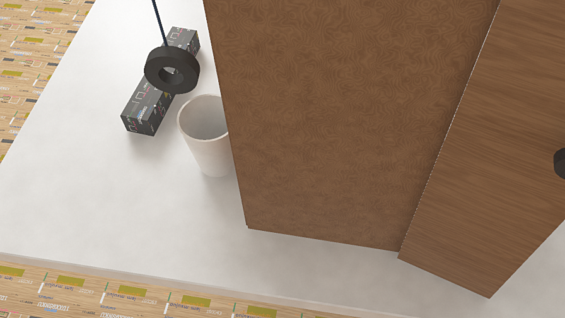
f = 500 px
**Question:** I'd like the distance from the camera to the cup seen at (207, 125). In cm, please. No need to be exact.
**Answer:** 68 centimeters.

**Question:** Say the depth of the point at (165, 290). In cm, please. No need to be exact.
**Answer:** Roughly 137 centimeters.

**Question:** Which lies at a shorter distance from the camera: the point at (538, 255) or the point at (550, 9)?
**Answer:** The point at (550, 9) is closer to the camera.

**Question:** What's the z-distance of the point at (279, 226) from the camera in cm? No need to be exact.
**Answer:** It's 63 centimeters away.

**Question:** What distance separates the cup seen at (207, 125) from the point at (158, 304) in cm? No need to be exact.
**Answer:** It comes to 83 centimeters.

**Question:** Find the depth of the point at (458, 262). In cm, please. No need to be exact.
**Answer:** It's about 55 centimeters away.

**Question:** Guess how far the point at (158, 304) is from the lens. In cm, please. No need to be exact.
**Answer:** Approximately 135 centimeters.

